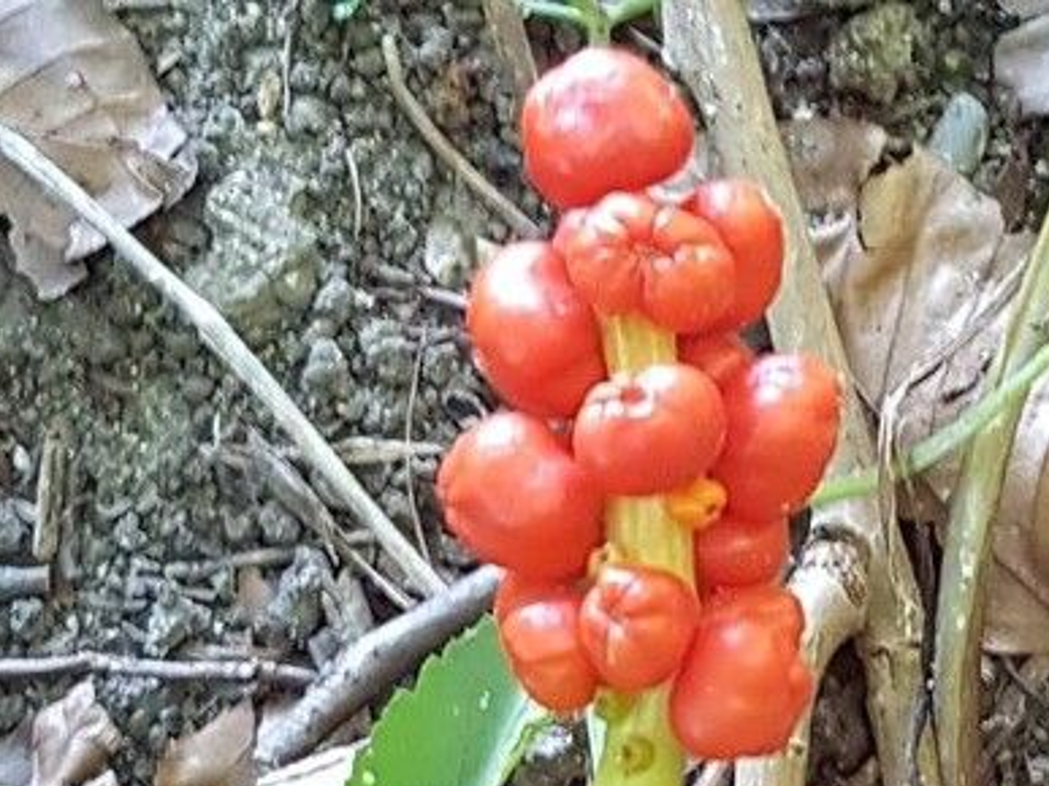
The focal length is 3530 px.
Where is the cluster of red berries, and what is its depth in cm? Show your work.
Pixel: (643, 421)
Edges: (600, 47), (692, 752)
Span in the image = sqrt((692 - 600)**2 + (752 - 47)**2) = 711 px
Real span ~ 5.2 cm
Distance from the camera = focal length * real span / span in the image = 3530 * 5.2 / 711 = 25.8 cm
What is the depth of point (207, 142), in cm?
37.8
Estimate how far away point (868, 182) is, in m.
0.381
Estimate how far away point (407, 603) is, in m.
0.369
